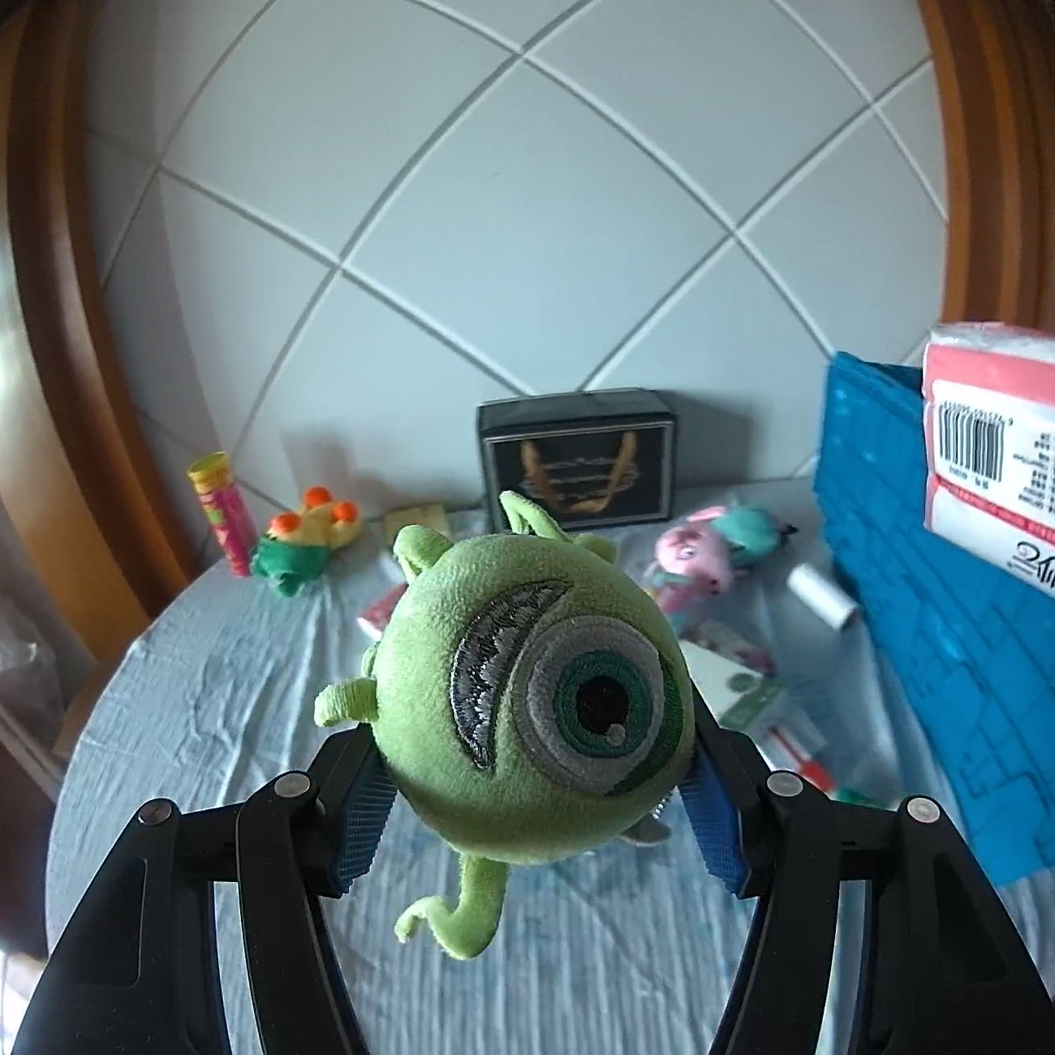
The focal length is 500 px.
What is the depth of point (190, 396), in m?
0.667
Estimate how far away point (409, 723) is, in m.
0.074
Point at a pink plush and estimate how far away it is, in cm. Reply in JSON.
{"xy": [700, 559], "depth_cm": 56.7}
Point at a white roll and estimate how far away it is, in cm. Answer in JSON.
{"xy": [821, 596], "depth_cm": 53.7}
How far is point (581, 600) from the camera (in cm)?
8.2
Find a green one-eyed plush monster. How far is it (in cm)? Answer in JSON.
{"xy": [538, 706], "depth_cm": 7.2}
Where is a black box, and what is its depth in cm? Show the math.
Location: (578, 458)
Endpoints: (482, 469), (674, 455)
Size in the image = √((674 − 482)² + (469 − 455)²) = 193 px
Physical size ≈ 26.7 cm
Depth = focal length × physical size ÷ size in the image = 500 × 26.7 ÷ 193 = 69.2 cm
